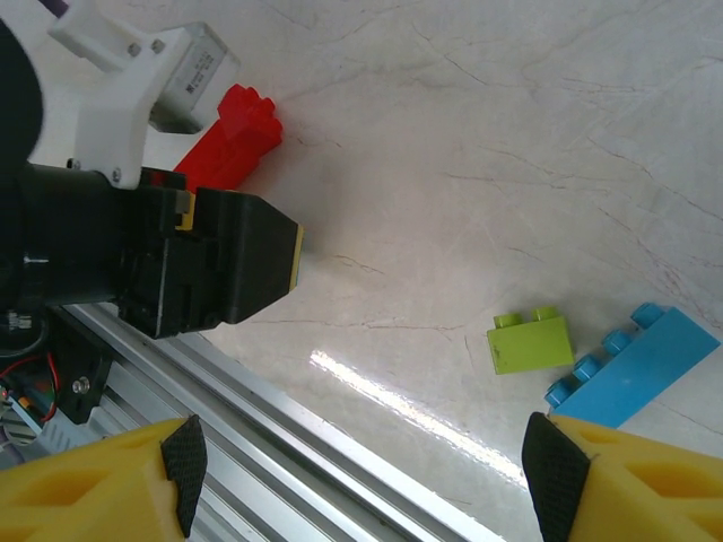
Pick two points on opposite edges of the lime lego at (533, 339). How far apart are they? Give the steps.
Actual span ≈ 3.1 cm
Endpoints: (490, 348), (568, 333)
Apparent span = √((568 − 490)² + (348 − 333)²) = 79 px
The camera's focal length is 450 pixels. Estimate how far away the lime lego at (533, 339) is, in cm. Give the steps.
Distance = focal length × actual span / apparent span = 450 × 3.1 / 79 = 17.7 cm
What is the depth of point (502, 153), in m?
0.223
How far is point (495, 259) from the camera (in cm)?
22.2
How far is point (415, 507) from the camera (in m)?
0.234
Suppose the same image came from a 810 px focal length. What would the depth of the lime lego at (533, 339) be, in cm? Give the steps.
Distance = focal length × actual span / apparent span = 810 × 3.1 / 79 = 31.8 cm
